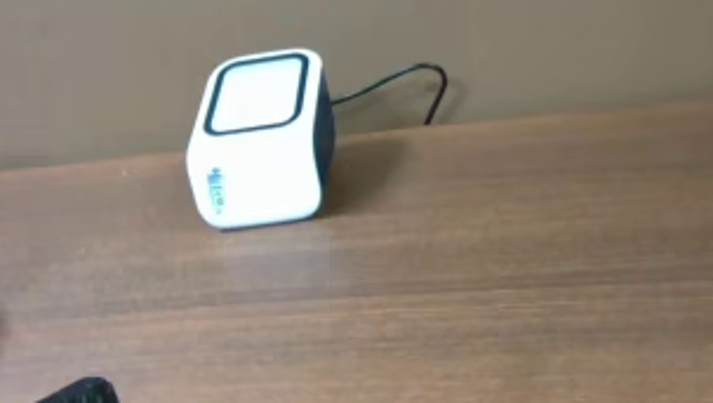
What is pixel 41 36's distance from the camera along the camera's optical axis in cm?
71.1

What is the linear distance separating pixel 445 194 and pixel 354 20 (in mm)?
184

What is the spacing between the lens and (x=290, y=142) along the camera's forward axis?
529mm

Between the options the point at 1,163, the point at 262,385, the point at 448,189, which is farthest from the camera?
the point at 1,163

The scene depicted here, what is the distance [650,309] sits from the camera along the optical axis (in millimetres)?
379

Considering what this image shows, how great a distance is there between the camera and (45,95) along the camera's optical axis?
2.430 feet

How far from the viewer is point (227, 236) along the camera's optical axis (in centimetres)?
55.7

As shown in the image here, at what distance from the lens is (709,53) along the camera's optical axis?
1.854 ft

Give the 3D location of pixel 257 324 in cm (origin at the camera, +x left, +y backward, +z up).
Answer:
(5.3, -45.7, -6.8)

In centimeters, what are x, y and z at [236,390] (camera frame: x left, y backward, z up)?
(5.7, -41.0, -9.4)

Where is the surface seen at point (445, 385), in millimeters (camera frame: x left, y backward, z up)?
(-44, -372, -88)

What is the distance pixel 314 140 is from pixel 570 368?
0.823 feet

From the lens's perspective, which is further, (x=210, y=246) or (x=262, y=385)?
(x=210, y=246)

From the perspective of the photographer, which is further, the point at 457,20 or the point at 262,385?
the point at 457,20

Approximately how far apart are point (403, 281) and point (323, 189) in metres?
0.117

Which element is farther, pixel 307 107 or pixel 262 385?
pixel 307 107

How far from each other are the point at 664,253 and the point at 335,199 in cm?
24.5

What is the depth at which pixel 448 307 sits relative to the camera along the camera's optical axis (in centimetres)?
42.5

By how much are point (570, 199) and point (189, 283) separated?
0.249 metres

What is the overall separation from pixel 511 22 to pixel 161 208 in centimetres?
30.8

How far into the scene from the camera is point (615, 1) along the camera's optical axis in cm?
56.4

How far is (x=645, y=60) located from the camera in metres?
0.582

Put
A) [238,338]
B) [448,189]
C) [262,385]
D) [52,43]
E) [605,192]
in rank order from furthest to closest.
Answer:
[52,43]
[448,189]
[605,192]
[238,338]
[262,385]
